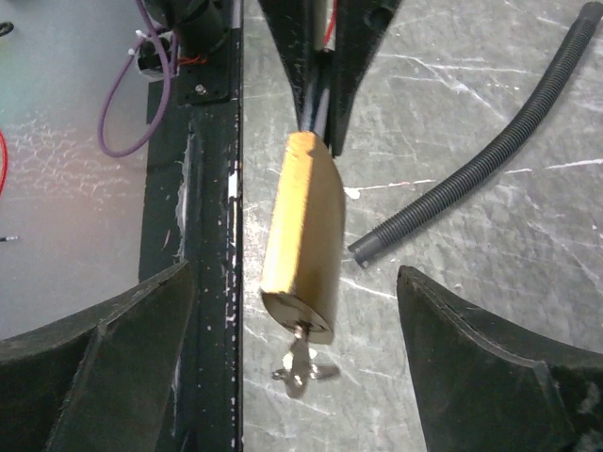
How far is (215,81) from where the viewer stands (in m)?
0.529

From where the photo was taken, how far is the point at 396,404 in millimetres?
383

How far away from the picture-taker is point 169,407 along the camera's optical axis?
418mm

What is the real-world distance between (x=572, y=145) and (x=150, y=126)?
0.476 m

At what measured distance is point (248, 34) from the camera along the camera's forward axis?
55.4 centimetres

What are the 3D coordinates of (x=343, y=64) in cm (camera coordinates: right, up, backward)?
(1.5, 5.7, -14.4)

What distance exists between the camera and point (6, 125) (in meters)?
0.587

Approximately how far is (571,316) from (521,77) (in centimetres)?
26.7

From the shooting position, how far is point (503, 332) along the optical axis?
85 millimetres

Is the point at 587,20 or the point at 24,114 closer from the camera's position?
the point at 587,20

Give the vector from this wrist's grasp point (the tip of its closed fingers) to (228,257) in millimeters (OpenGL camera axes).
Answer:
(-79, -17, -312)

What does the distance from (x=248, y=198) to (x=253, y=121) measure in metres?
0.102

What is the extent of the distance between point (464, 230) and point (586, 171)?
13.9 cm

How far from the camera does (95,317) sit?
9.4cm

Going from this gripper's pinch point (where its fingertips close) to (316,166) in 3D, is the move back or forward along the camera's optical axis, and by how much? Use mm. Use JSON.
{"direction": "back", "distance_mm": 30}

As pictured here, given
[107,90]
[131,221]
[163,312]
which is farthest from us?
[107,90]

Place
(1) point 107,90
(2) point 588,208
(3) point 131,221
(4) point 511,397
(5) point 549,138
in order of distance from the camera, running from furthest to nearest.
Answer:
(1) point 107,90 → (3) point 131,221 → (5) point 549,138 → (2) point 588,208 → (4) point 511,397

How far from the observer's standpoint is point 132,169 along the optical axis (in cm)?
51.9

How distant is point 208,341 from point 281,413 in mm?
106

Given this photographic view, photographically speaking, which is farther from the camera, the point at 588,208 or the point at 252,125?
the point at 252,125

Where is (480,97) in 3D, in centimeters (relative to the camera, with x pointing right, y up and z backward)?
(20.4, 14.7, -46.0)

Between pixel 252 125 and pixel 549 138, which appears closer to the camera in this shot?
pixel 549 138

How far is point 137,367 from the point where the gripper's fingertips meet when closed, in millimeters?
63

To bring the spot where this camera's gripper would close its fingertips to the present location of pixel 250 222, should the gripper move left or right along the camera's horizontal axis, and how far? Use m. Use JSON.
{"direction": "left", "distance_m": 0.055}

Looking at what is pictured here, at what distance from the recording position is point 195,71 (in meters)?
0.540

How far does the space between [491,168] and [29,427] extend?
43.3 centimetres

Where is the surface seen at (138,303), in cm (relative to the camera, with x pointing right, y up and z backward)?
(-4.1, -2.0, -10.4)
